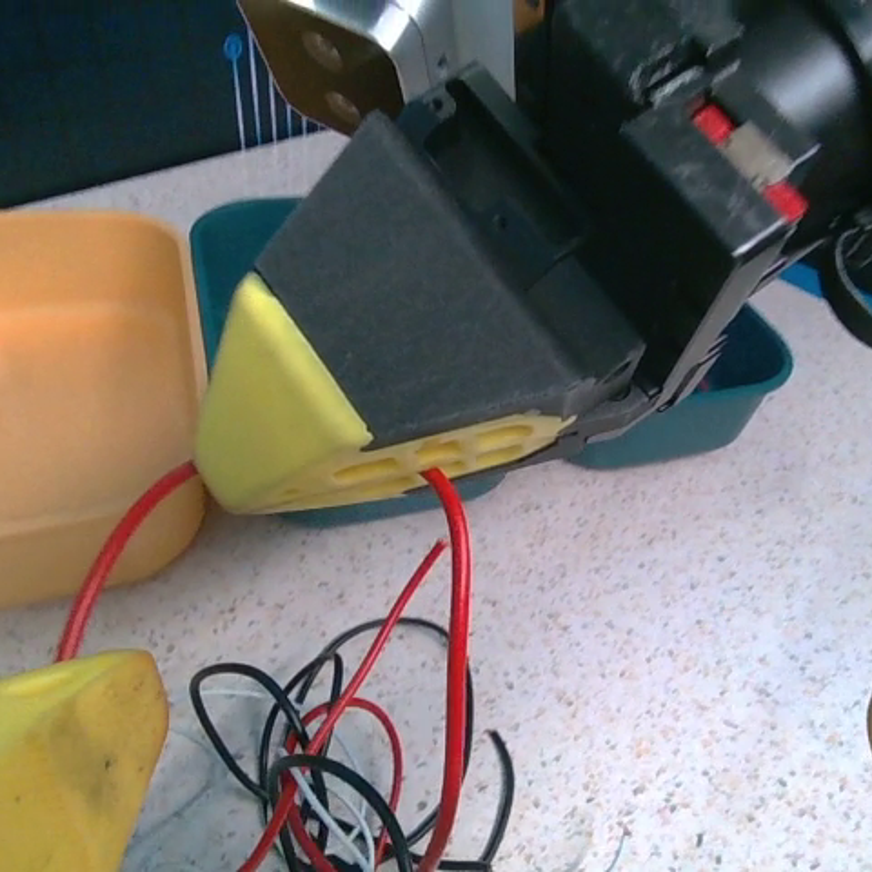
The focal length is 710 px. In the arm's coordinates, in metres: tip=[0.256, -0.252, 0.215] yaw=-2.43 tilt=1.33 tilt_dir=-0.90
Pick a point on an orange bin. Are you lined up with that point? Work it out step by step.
Orange bin: at (66, 364)
Spot straight below the gripper: below the picture
Offset right in the picture ~ -0.235 m
Offset up in the picture ~ 0.282 m
Picture right, in the arm's axes = (cos(yaw), sin(yaw)) = (cos(-2.43), sin(-2.43)) = (-0.757, -0.653)
Picture up, in the arm's axes = (-sin(yaw), cos(yaw)) = (0.653, -0.757)
Move = offset right * picture right + offset up * picture up = -0.235 * (-0.757, -0.653) + 0.282 * (0.653, -0.757) = (0.362, -0.060) m
Target = tip + move = (0.256, -0.252) + (0.362, -0.060) = (0.618, -0.312) m
Distance to move = sqrt(0.362**2 + (-0.060)**2) = 0.367 m
Lined up (within 0.02 m)? 0.367 >= 0.02, so no
